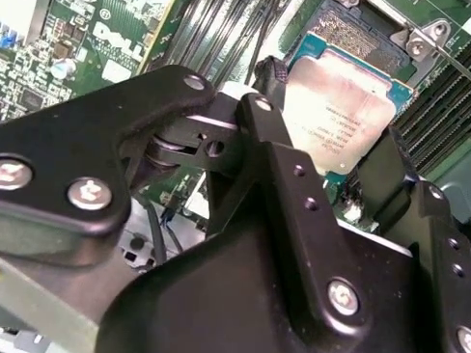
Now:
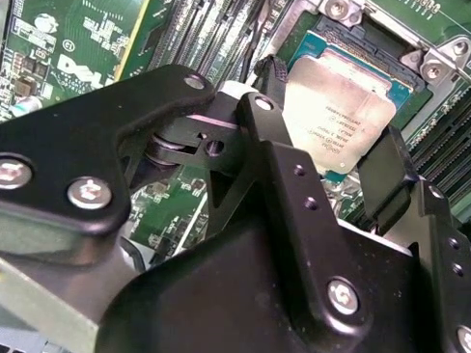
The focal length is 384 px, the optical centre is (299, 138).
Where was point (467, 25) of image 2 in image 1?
[446, 10]
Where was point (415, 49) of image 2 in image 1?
[403, 29]
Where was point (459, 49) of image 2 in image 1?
[440, 31]
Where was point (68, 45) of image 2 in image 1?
[104, 14]
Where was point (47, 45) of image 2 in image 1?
[86, 13]
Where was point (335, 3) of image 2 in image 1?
out of view
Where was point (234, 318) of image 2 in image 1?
on the gripper
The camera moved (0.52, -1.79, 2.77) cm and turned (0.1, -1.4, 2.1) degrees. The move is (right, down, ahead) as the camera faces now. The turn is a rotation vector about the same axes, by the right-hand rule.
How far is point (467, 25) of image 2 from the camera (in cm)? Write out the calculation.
In image 1: (446, 10)
Lens distortion: small
Without the rotation = (446, 10) rotated by (-0.1, 1.4, -2.1) degrees = (452, 4)
Parallax in y = 4 - 25 = -21 px
Pixels from centre = 4 - 138 = -134 px
Depth = (focal length × move down - pixels from centre × move ahead) / parallax = (384 × (-1.79) - (-134) × 2.77) / (-21) = (-687.36 - (-371.18)) / (-21) = -316.18 / (-21) = 15.1 cm
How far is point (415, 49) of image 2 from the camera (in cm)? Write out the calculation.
In image 1: (403, 29)
Lens distortion: small
Without the rotation = (403, 29) rotated by (-0.1, 1.4, -2.1) degrees = (409, 25)
Parallax in y = 25 - 49 = -24 px
Pixels from centre = 25 - 138 = -113 px
Depth = (focal length × move down - pixels from centre × move ahead) / parallax = (384 × (-1.79) - (-113) × 2.77) / (-24) = (-687.36 - (-313.01)) / (-24) = -374.35 / (-24) = 15.6 cm
